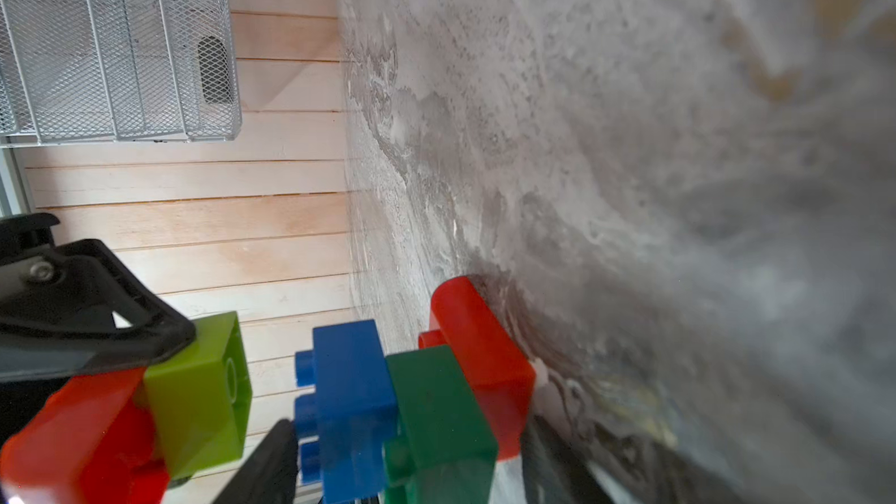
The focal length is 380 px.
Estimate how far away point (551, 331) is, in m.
0.093
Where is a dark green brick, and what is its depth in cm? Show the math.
Position in the image: (440, 453)
Endpoints: (384, 450), (497, 450)
Apparent span = 497 - 384 = 113 px
Real span ≈ 2.4 cm
Depth = focal length × real span / apparent span = 380 × 2.4 / 113 = 8.1 cm
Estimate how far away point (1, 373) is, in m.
0.096
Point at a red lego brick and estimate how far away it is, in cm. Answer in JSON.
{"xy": [82, 472], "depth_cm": 7.2}
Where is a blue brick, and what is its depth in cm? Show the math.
Position in the image: (350, 408)
Endpoints: (294, 419), (397, 406)
Apparent span = √((397 - 294)² + (419 - 406)²) = 104 px
Real span ≈ 2.3 cm
Depth = focal length × real span / apparent span = 380 × 2.3 / 104 = 8.4 cm
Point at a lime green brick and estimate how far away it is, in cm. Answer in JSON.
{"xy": [199, 392], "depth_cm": 9.6}
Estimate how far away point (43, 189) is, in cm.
50.2
